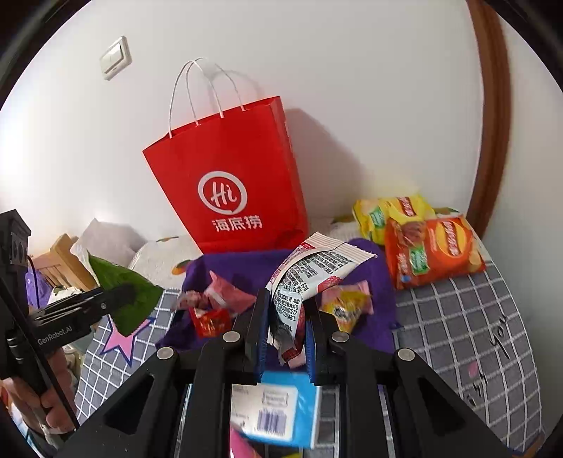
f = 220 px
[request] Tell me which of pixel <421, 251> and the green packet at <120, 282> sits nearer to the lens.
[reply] The green packet at <120, 282>.
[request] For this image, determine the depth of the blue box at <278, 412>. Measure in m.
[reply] 0.171 m.
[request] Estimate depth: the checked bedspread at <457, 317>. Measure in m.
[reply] 0.237 m.
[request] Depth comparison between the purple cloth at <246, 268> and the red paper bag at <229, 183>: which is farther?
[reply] The purple cloth.
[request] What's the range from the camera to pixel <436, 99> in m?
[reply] 0.286 m.
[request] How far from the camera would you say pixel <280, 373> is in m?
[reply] 0.206 m.
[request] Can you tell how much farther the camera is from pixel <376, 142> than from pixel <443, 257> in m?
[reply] 0.095 m.
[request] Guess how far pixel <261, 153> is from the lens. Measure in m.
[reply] 0.282 m.
